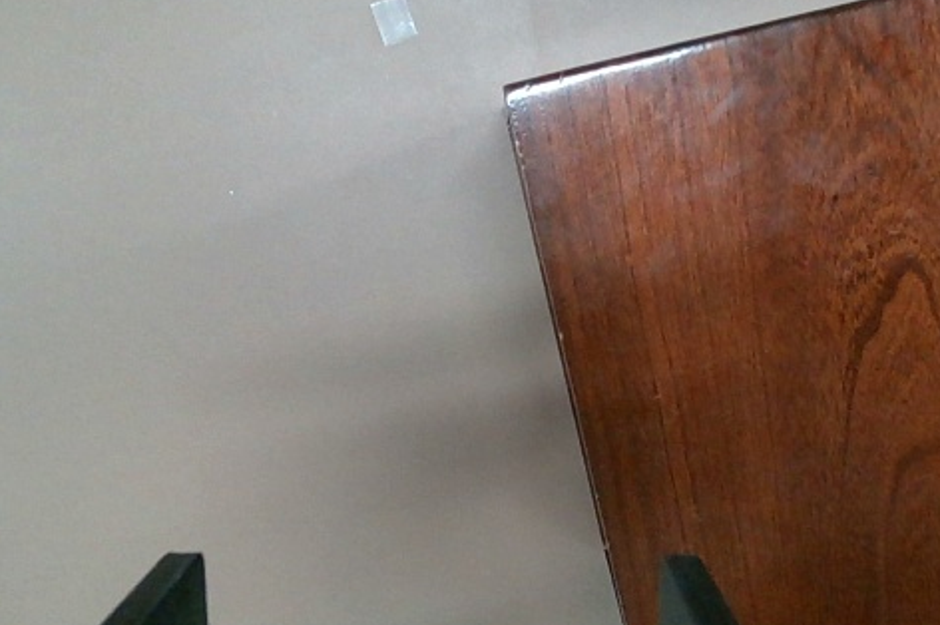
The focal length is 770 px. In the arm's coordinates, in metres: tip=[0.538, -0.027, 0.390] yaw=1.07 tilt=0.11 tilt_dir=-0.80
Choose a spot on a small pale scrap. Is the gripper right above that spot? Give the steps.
Small pale scrap: pixel (397, 20)
Going straight down, the gripper lands at: (485, 260)
Error right in the image ≈ -0.057 m
Error up in the image ≈ 0.167 m
Image right, in the arm's axes = (cos(yaw), sin(yaw)) = (cos(1.07), sin(1.07)) = (0.480, 0.877)
Image up, in the arm's axes = (-sin(yaw), cos(yaw)) = (-0.877, 0.480)
Move = error right × image right + error up × image up = -0.057 × (0.480, 0.877) + 0.167 × (-0.877, 0.480) = (-0.174, 0.030) m
Target = tip + move = (0.538, -0.027) + (-0.174, 0.030) = (0.364, 0.003) m
Distance to move = √((-0.174)² + 0.030²) = 0.177 m
Lined up (within 0.02 m)? 0.177 ≥ 0.02, so no
